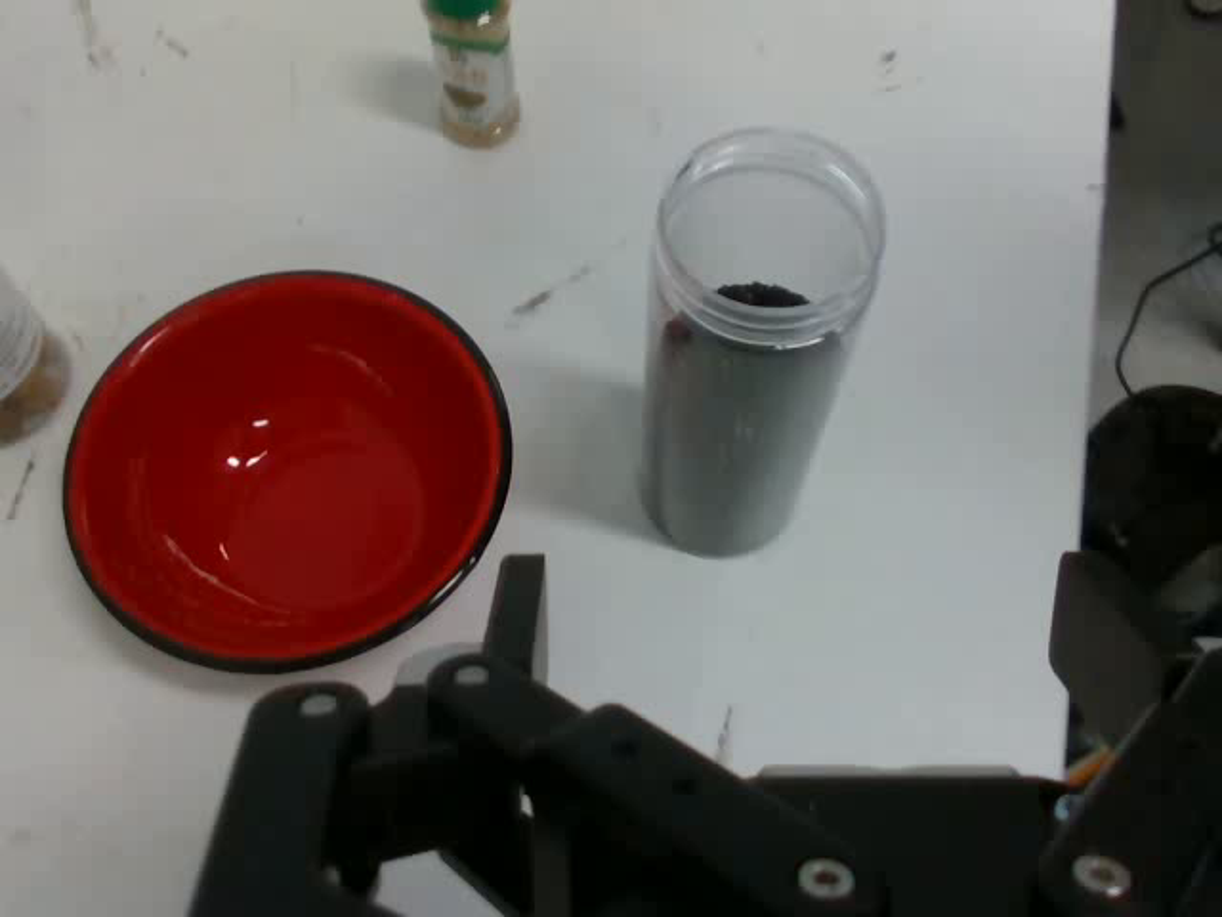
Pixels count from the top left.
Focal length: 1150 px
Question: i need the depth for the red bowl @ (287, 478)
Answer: 46.6 centimetres from the camera.

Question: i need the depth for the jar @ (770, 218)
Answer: 33.0 centimetres from the camera.

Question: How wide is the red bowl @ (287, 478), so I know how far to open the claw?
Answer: It's about 15.6 centimetres across.

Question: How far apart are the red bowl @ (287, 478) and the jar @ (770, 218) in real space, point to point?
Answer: Roughly 23.5 centimetres.

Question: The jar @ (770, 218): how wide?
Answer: Roughly 5.9 centimetres.

